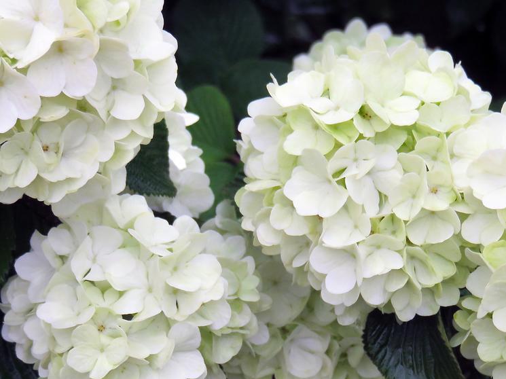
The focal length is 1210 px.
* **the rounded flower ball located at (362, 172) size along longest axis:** 8.7 centimetres
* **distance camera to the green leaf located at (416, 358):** 38.6 centimetres
